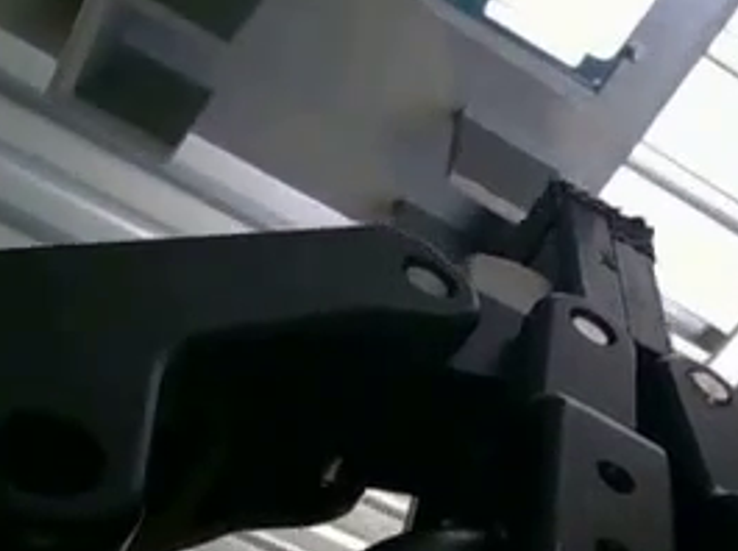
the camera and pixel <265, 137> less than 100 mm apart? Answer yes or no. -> No.
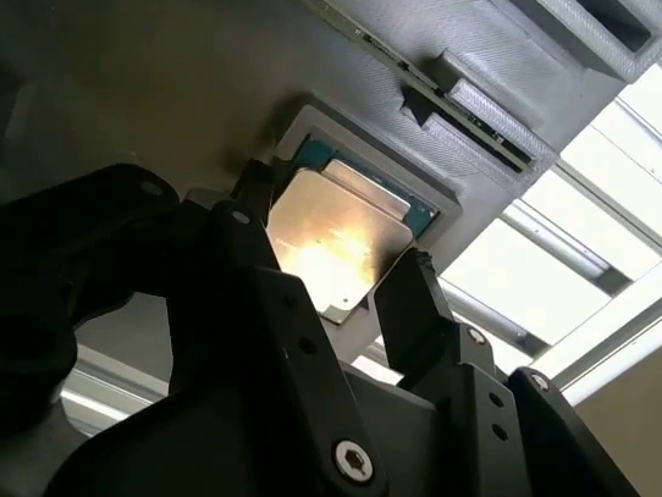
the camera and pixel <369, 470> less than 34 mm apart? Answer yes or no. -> No.
